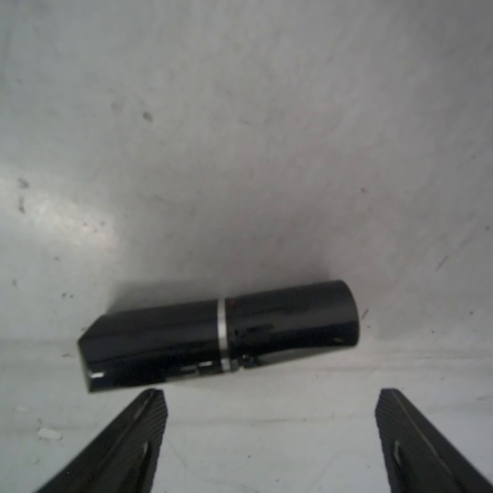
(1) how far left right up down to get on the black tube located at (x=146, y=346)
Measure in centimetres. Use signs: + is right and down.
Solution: (-3.5, -3.0)
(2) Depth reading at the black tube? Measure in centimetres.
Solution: 7.7
